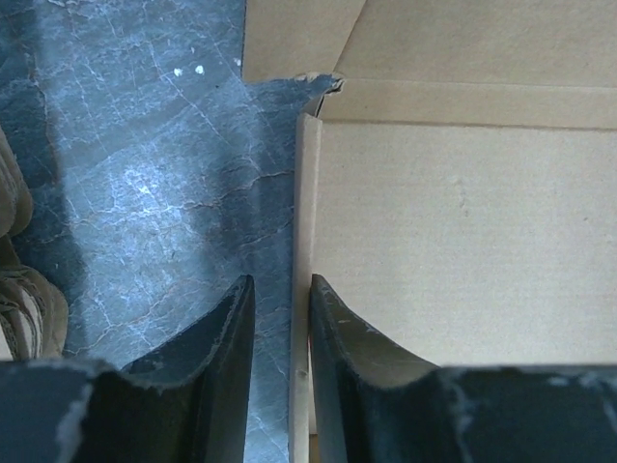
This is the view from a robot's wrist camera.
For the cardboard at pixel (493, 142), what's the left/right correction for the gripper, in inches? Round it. 3 in to the right
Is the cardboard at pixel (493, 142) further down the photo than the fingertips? no
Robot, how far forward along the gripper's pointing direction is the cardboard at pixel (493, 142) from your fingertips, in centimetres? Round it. 4 cm
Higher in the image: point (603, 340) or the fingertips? the fingertips
